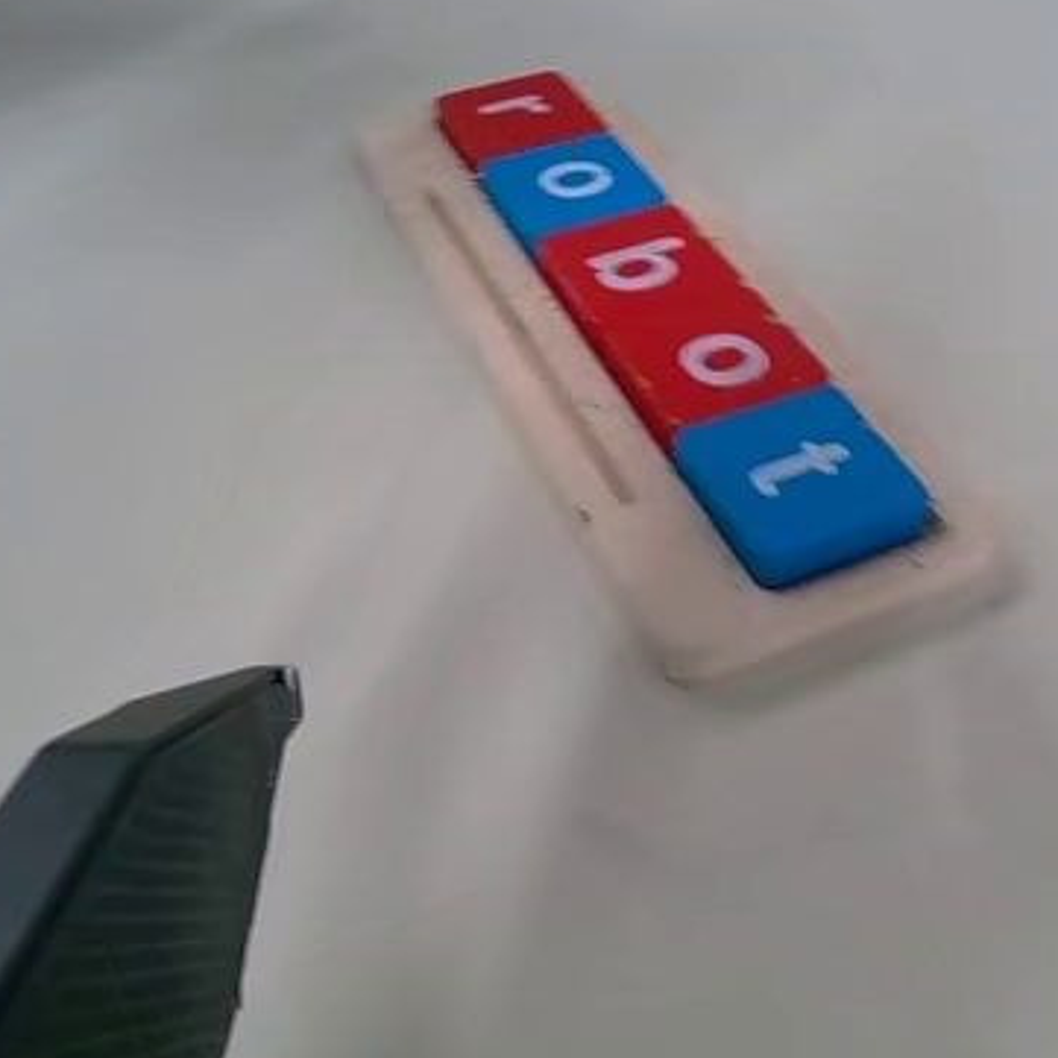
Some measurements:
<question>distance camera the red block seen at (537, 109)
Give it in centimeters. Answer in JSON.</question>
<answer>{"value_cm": 25.9}</answer>
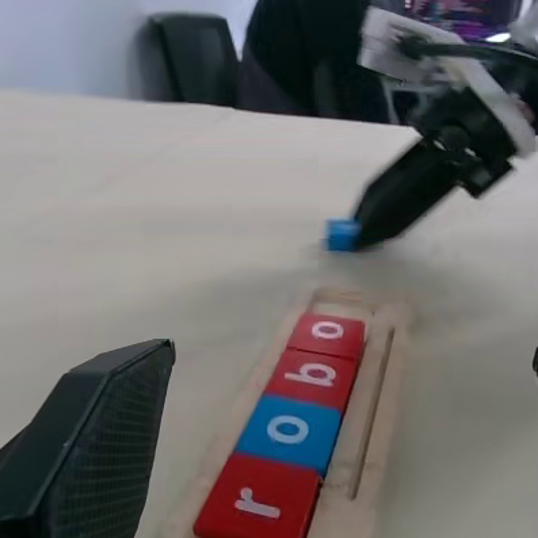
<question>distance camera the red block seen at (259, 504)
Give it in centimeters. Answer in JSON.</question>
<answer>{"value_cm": 16.5}</answer>
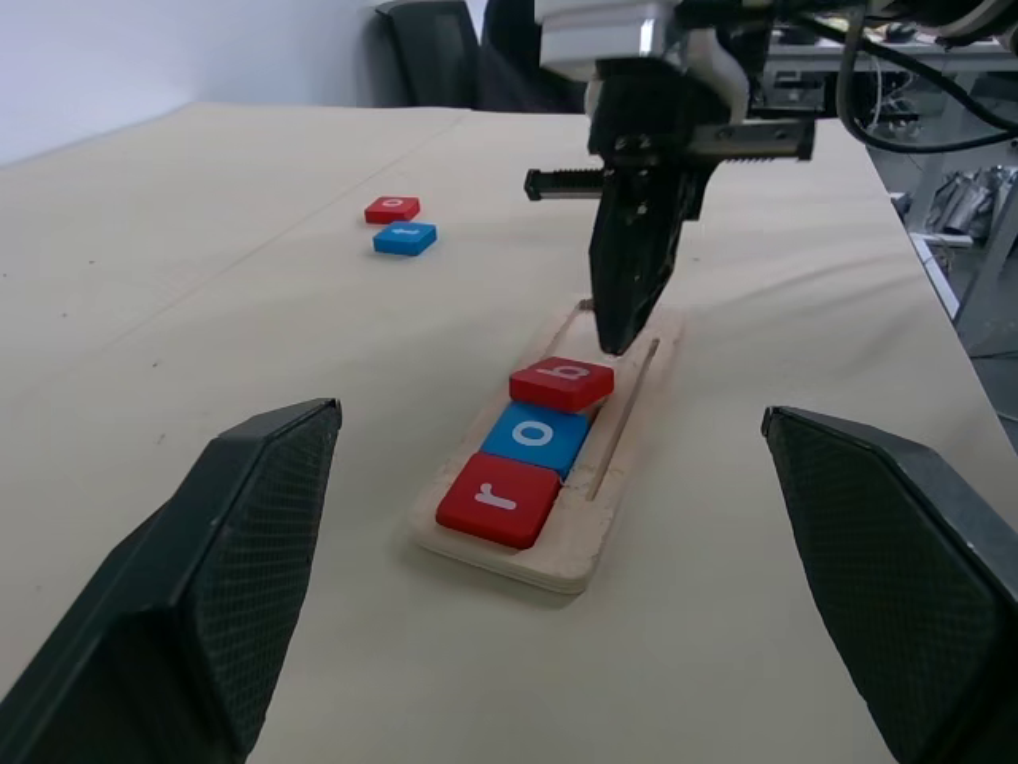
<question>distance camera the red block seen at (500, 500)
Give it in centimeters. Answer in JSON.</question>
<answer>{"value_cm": 18.9}</answer>
